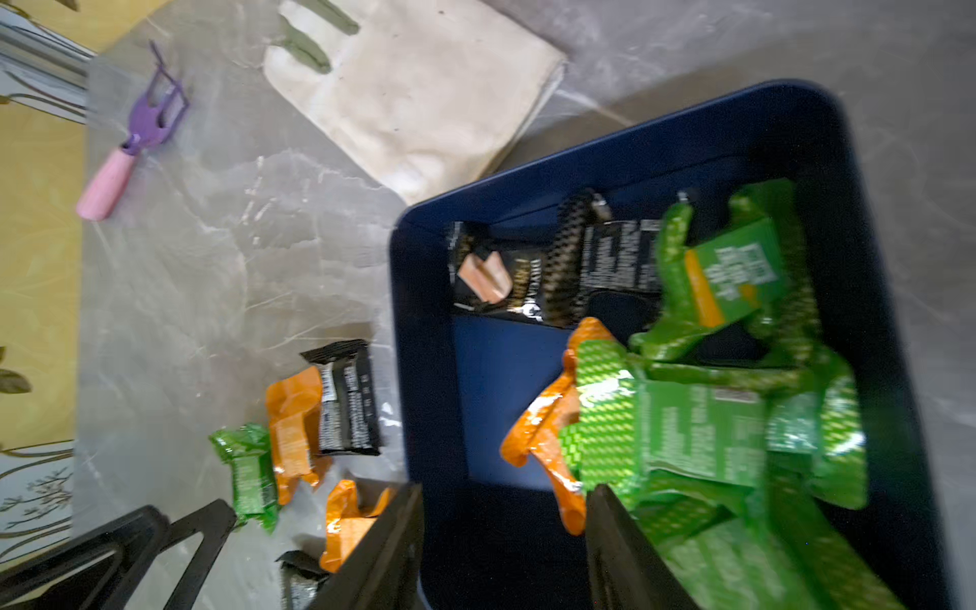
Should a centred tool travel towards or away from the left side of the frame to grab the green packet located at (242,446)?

towards

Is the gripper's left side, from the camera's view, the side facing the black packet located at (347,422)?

yes

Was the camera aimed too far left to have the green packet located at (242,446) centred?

no

